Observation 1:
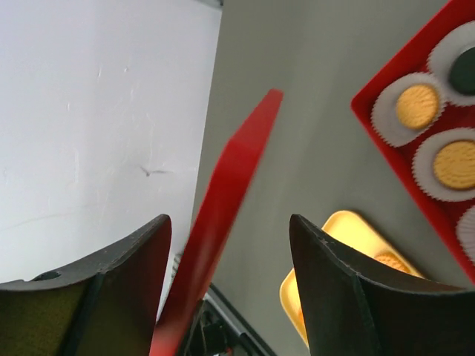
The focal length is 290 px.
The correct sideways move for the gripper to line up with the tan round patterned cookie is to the right.
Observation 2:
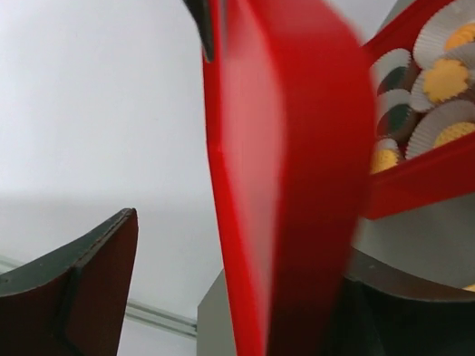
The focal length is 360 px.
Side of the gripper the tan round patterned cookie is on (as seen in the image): right
